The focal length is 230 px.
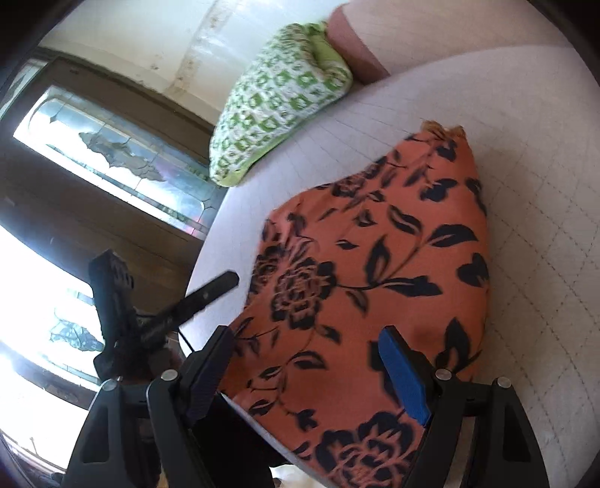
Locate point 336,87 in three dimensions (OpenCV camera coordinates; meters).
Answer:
(0.072, -0.377, 0.388)

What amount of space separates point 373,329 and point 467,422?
10.6cm

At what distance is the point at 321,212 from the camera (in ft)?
0.793

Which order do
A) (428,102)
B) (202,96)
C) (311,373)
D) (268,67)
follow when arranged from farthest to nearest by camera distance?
(202,96)
(268,67)
(428,102)
(311,373)

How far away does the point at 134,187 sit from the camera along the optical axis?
918mm

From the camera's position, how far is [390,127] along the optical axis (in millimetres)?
301

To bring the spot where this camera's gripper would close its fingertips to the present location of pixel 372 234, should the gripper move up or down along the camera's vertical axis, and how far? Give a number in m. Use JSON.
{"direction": "up", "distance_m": 0.061}

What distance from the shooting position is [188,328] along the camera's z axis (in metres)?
0.584

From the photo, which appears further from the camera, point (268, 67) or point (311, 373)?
point (268, 67)

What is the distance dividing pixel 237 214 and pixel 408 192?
52.2 cm

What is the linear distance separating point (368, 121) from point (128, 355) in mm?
470

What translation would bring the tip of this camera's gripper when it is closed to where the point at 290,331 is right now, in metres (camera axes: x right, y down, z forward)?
(-0.011, 0.018, 0.058)

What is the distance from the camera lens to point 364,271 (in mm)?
168

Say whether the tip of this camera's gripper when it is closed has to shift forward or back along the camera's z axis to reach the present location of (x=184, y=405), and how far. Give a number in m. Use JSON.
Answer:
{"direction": "back", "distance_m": 0.070}

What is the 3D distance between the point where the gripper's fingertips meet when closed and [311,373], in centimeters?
4.6

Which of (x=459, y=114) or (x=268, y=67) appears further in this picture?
(x=268, y=67)

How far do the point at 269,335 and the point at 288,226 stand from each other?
12.9 cm

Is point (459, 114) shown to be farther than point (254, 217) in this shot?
No

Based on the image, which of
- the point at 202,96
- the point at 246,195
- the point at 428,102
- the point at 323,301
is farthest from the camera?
the point at 202,96

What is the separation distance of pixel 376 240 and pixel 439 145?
0.101 m

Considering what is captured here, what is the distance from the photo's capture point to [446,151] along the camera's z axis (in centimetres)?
14.3

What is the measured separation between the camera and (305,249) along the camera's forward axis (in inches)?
9.14

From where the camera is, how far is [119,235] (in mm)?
865

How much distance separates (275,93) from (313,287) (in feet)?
1.578

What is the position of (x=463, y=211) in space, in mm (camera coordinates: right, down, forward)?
(104, -35, 123)

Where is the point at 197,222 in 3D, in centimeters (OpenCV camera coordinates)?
(-55.3, -21.9, 112.6)

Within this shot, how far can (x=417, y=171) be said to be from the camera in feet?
0.539
